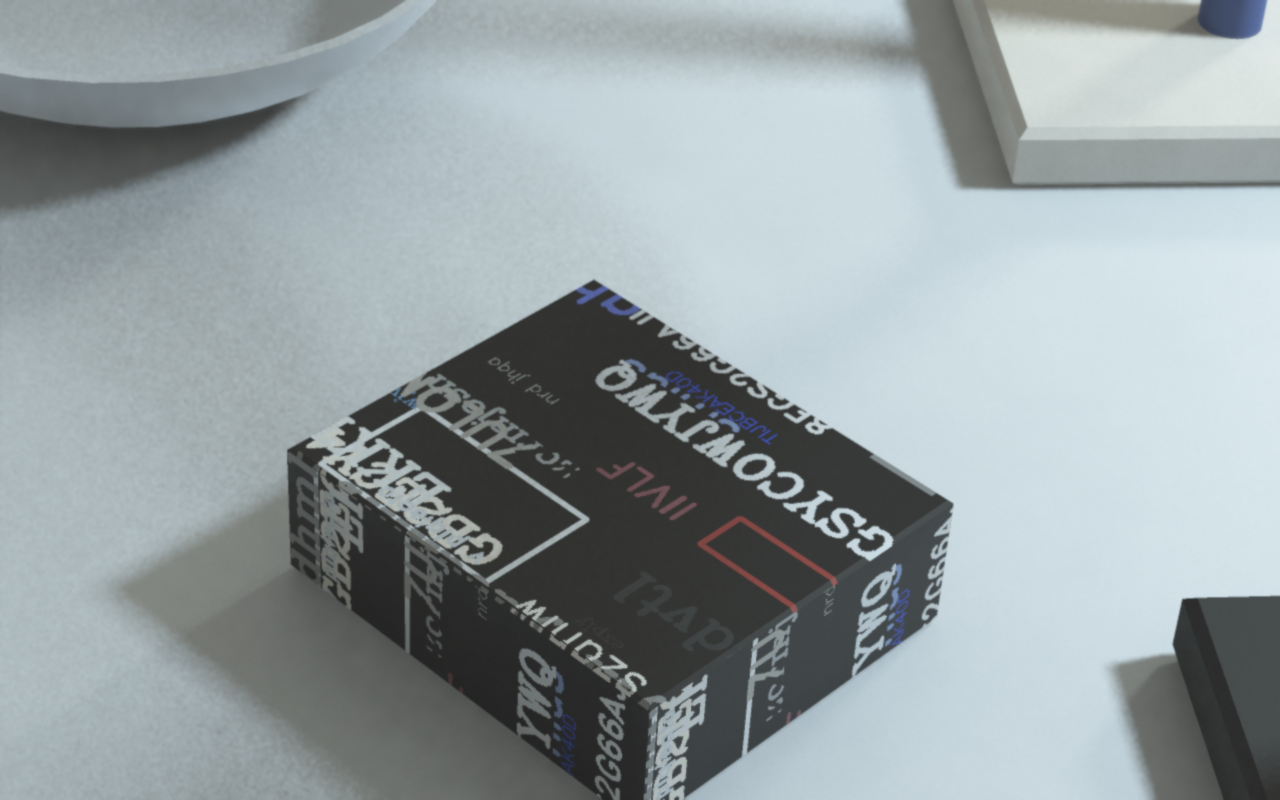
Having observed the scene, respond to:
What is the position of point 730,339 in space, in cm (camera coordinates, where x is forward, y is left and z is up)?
(59.9, -1.8, 1.2)

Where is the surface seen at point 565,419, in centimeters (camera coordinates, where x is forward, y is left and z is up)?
(53.1, 1.3, -0.3)

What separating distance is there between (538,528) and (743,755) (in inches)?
2.05

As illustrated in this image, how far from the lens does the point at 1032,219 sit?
0.64 meters

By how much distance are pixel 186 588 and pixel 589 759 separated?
3.43 inches

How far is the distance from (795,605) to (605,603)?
32 millimetres

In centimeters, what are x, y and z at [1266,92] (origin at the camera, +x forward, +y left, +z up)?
(65.4, -13.8, 6.8)

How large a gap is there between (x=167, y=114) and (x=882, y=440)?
0.16 m

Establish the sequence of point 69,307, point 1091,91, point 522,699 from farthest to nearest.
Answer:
point 1091,91
point 69,307
point 522,699

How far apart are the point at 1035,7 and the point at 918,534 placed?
20.4cm

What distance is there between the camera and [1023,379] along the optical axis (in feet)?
1.95

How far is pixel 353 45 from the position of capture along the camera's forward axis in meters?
0.62

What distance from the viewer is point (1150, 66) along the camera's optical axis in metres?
0.66

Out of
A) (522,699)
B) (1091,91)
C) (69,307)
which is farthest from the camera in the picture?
(1091,91)

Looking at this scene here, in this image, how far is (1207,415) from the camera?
587 mm

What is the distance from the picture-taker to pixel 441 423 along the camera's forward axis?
0.53 meters

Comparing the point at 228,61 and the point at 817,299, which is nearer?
the point at 817,299

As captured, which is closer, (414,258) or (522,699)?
(522,699)

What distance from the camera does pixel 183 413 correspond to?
0.57 meters

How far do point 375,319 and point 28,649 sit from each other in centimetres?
11.3

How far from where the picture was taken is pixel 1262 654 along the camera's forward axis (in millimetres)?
511

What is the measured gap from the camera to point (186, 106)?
0.61 metres
